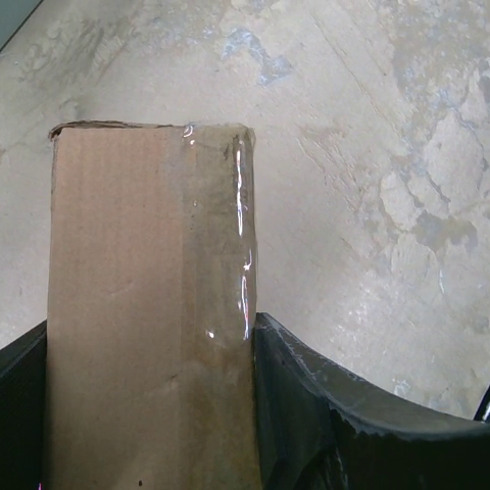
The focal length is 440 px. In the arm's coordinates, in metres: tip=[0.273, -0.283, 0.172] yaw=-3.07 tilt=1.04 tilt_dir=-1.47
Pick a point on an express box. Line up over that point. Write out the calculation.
Express box: at (139, 265)
Spot straight below the gripper: (161, 320)
Error right in the image ≈ -0.005 m
Error up in the image ≈ 0.014 m
Image right, in the arm's axes = (cos(yaw), sin(yaw)) = (cos(-3.07), sin(-3.07)) = (-0.997, -0.072)
Image up, in the arm's axes = (-sin(yaw), cos(yaw)) = (0.072, -0.997)
Move = error right * image right + error up * image up = -0.005 * (-0.997, -0.072) + 0.014 * (0.072, -0.997) = (0.006, -0.014) m
New position = tip + move = (0.273, -0.283) + (0.006, -0.014) = (0.279, -0.297) m
Length of the move = sqrt(0.006^2 + (-0.014)^2) = 0.015 m
Lined up already (within 0.02 m)? 0.015 < 0.02, so yes
